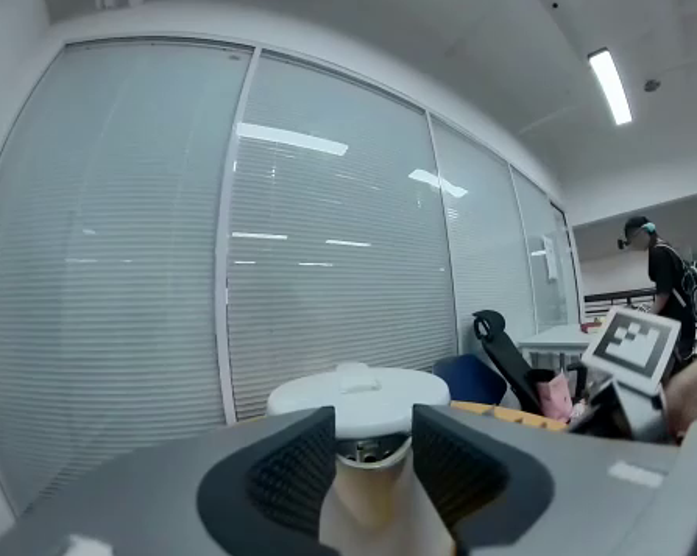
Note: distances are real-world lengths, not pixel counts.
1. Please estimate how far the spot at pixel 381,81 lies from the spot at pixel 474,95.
1231 millimetres
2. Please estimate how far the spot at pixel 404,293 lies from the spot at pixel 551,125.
2929 millimetres
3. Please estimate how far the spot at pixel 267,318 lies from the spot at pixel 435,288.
777 millimetres
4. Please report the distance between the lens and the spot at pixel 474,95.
1675 millimetres
